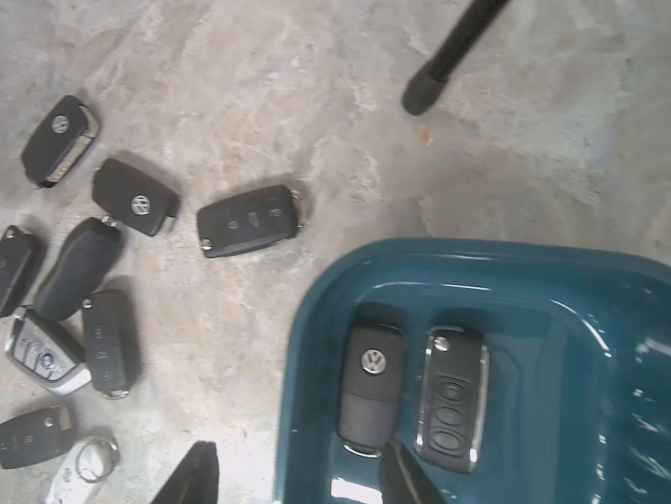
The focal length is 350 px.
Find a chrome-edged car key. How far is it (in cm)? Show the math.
Location: (45, 354)
Edges: (29, 376), (65, 329)
Size in the image = sqrt((65 - 29)**2 + (376 - 329)**2) = 59 px
True size ~ 4.2 cm
Distance = focal length * true size / size in the image = 350 * 4.2 / 59 = 24.9 cm
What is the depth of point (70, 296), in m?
0.252
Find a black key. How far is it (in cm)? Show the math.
Location: (137, 200)
Edges: (120, 220), (147, 175)
Size in the image = sqrt((147 - 120)**2 + (220 - 175)**2) = 52 px
True size ~ 3.5 cm
Distance = focal length * true size / size in the image = 350 * 3.5 / 52 = 23.6 cm
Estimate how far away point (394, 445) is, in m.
0.091
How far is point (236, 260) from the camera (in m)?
0.240
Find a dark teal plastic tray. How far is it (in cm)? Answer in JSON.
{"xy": [632, 446], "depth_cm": 16.8}
